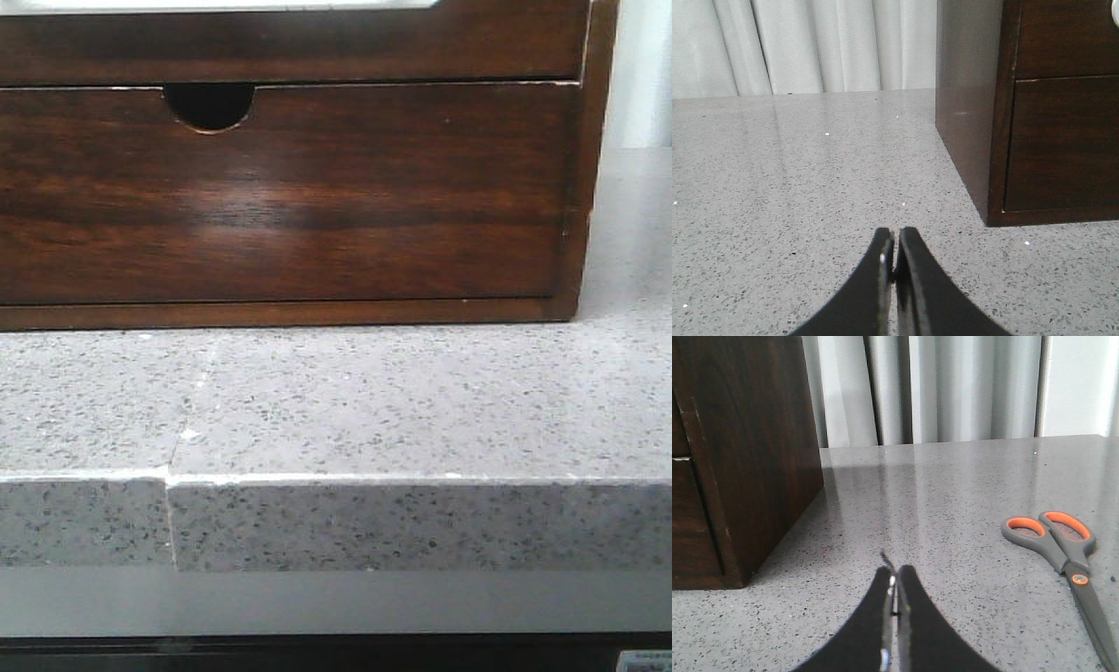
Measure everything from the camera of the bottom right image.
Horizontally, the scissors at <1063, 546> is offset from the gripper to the right.
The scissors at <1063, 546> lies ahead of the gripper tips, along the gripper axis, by 0.163 m.
